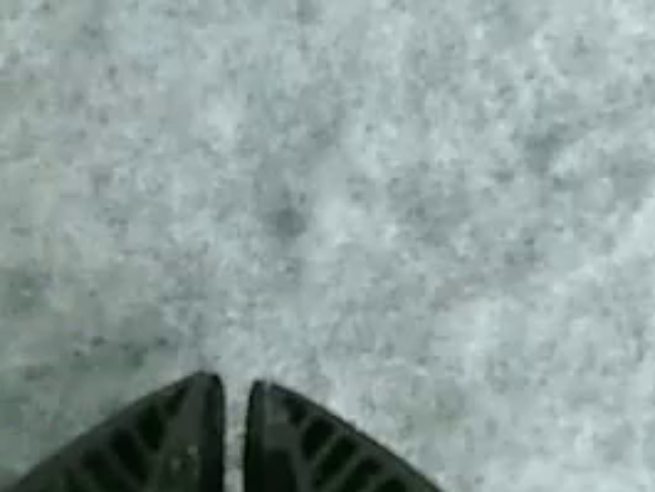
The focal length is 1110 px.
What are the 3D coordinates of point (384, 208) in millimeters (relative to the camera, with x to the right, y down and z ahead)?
(7, -5, 140)

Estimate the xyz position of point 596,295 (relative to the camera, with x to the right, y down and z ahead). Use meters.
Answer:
(0.033, 0.006, 0.139)

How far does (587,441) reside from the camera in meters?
0.14

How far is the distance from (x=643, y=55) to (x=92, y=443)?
0.08 m

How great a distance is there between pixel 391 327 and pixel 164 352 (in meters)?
0.03

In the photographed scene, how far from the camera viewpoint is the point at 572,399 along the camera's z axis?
13.8 centimetres

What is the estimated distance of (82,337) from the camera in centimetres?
13.7

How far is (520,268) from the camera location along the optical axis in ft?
0.46

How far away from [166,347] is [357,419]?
0.082 ft

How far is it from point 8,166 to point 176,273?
25 millimetres

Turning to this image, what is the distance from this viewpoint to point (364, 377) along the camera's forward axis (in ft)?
0.45

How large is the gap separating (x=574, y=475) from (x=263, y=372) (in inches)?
1.57

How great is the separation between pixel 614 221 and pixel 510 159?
1.5 cm

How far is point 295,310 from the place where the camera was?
0.453 feet

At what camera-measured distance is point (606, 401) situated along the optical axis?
0.454 feet

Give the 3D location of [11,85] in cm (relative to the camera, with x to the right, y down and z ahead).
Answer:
(-4.0, -2.0, 13.9)

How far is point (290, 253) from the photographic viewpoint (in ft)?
0.46

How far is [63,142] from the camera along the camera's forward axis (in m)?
0.14
